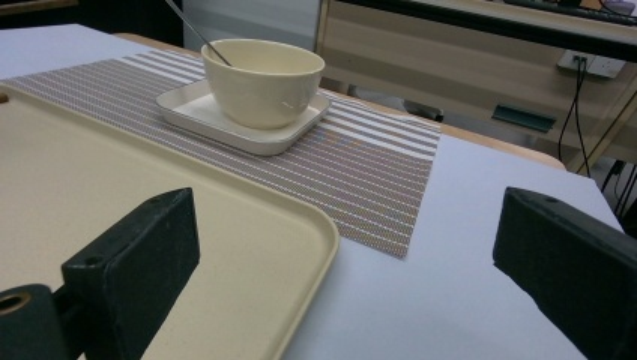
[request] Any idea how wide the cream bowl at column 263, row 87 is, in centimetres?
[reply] 10.0
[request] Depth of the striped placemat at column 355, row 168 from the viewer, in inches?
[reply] 11.9
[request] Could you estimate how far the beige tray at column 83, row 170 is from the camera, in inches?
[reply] 9.4
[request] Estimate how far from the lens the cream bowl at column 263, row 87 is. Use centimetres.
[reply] 28.3
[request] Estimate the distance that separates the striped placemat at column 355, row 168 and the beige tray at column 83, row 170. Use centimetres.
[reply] 21.6
